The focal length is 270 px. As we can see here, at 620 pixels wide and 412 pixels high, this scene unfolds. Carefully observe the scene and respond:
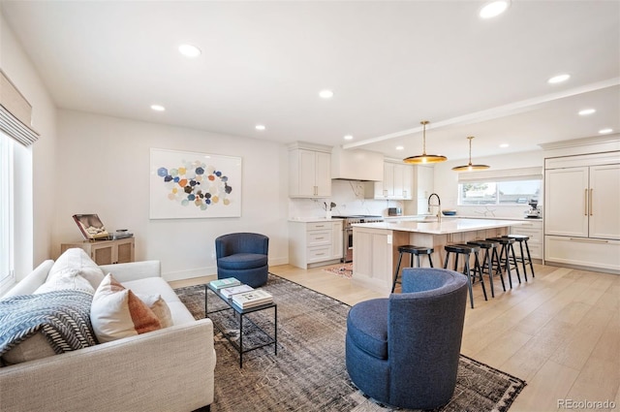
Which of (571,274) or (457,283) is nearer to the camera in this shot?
(457,283)

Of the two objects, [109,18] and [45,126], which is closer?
[109,18]

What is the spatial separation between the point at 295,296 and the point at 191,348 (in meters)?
2.25

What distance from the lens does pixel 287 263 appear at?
18.1 feet

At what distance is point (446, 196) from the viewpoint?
7633mm

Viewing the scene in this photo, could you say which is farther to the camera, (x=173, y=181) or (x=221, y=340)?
(x=173, y=181)

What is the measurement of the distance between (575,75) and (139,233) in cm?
546

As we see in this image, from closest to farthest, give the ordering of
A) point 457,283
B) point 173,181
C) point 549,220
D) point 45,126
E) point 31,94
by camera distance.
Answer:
point 457,283 < point 31,94 < point 45,126 < point 173,181 < point 549,220

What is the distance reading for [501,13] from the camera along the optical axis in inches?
67.4

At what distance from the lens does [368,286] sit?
3908 millimetres

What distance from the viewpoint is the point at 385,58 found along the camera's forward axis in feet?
7.43

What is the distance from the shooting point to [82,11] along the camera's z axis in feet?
5.68

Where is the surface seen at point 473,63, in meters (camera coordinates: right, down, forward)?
(1.40, -1.22, 2.32)

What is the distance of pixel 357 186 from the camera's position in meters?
6.80

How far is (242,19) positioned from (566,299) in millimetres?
4821

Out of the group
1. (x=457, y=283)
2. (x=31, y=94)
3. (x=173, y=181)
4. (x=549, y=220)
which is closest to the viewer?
(x=457, y=283)

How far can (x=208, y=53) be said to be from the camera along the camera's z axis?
2189 mm

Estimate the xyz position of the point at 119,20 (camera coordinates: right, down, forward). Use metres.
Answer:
(-1.27, -1.23, 1.81)

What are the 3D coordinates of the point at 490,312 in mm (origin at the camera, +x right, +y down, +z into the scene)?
(2057, 1213, 3090)

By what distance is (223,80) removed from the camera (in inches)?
105

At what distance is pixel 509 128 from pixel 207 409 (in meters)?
5.16

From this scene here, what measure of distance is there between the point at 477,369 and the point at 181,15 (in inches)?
127

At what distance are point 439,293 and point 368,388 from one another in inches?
30.1
